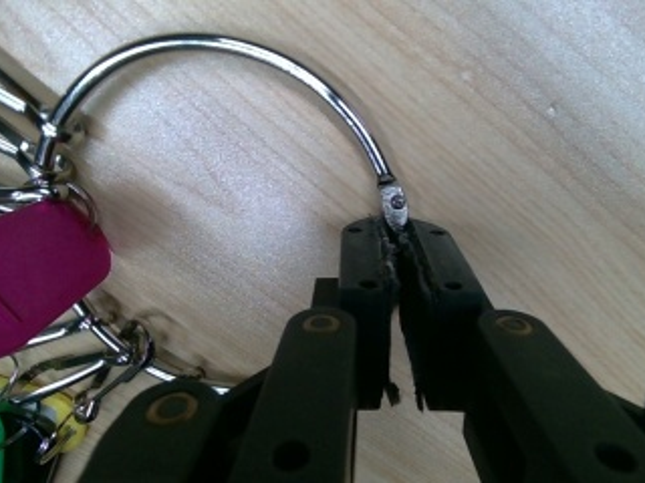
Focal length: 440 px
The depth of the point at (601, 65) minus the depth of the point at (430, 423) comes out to -3.6 centimetres.
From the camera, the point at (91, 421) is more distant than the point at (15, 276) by 3.6 centimetres.
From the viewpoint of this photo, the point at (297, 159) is 10.2 centimetres away.
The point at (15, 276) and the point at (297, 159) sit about 6.2 centimetres from each other.
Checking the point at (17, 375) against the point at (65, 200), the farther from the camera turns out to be the point at (17, 375).
